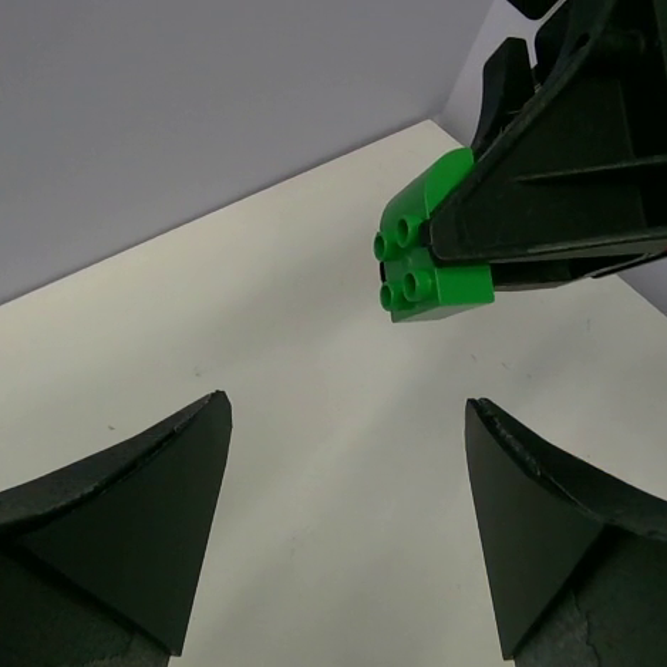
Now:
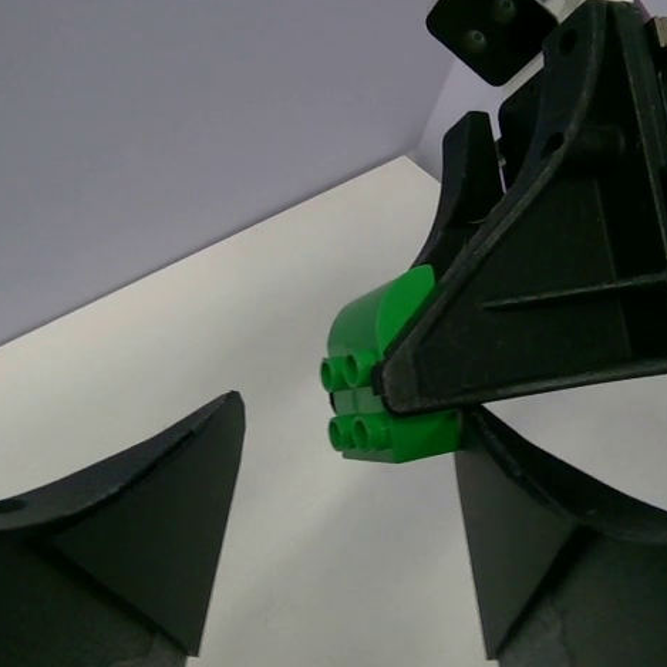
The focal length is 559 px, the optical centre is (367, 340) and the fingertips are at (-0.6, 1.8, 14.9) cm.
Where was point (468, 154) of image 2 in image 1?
[506, 75]
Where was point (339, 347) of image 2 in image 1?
[390, 225]
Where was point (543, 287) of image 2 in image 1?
[569, 165]
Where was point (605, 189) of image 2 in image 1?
[626, 88]
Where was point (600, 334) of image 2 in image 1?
[618, 209]
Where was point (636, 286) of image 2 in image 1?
[651, 165]
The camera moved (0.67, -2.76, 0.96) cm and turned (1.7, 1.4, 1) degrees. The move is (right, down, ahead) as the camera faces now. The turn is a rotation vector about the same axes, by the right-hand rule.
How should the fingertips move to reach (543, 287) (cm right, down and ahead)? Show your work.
In image 1: (569, 165)
Lens distortion: small
Corrected for the turn = (569, 165) rotated by (-1.7, -1.4, -1) degrees = (549, 181)
Parallax in y = 181 - 287 = -106 px
Pixels from centre = 181 - 340 = -159 px
Depth = (focal length × move down - pixels from centre × move ahead) / parallax = (559 × (-2.76) - (-159) × 0.96) / (-106) = (-1542.84 - (-152.64)) / (-106) = -1390.2 / (-106) = 13.1 cm
Right of the camera = (x - centre x) × depth / focal length = (543 - 367) × 13.1 / 559 = 4.1 cm
Down from the camera = (y - centre y) × depth / focal length = (287 - 340) × 13.1 / 559 = -1.2 cm
Offset = (right, down, depth) - fingertips = (4.1, -1.2, 13.1) - (-0.6, 1.8, 14.9) = (4.7, -3.0, -1.8) cm
Is that point where the fingertips would close? no
